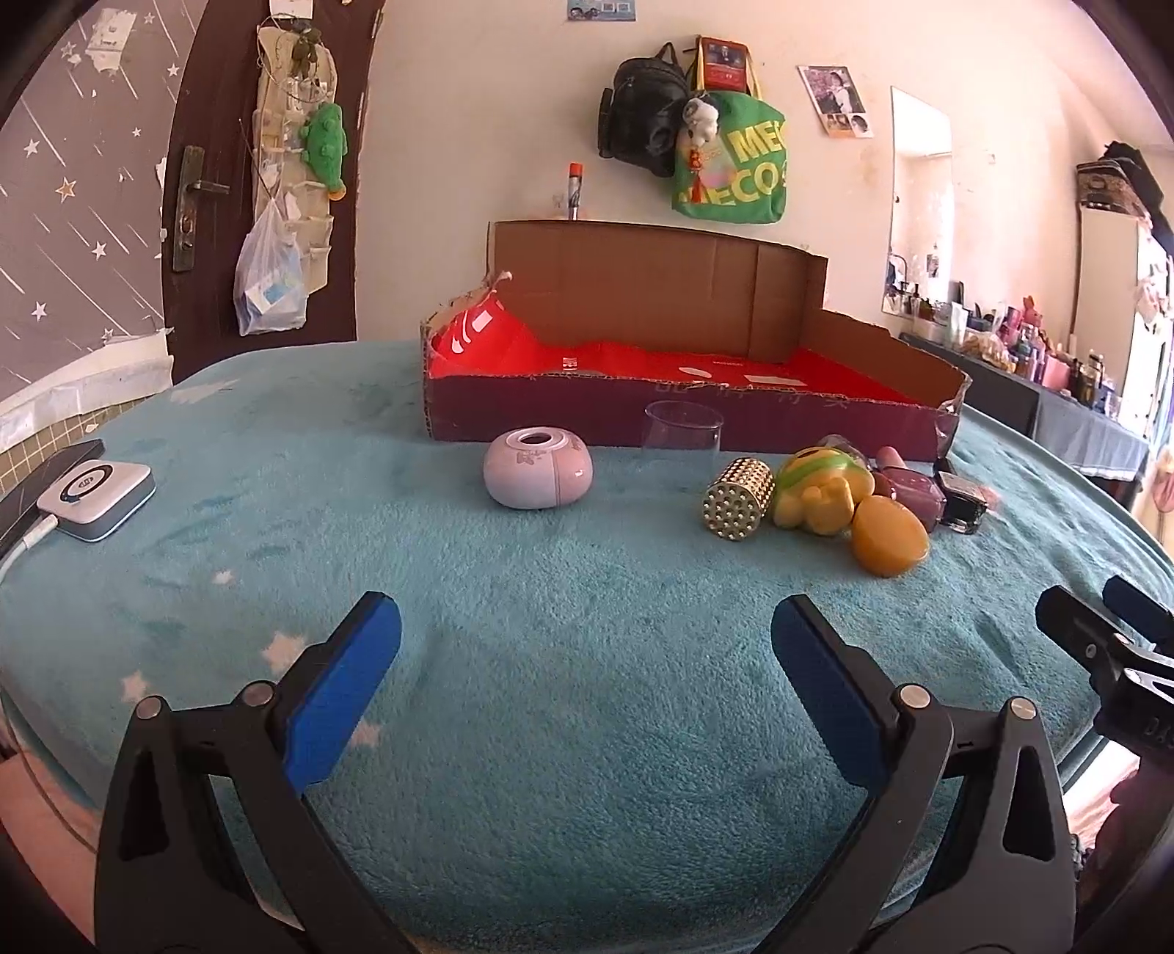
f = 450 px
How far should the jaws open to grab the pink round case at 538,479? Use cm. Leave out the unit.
4
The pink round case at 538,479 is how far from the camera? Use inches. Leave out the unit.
7
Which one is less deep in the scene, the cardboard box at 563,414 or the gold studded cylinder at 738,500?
gold studded cylinder
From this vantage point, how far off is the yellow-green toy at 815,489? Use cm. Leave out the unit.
16
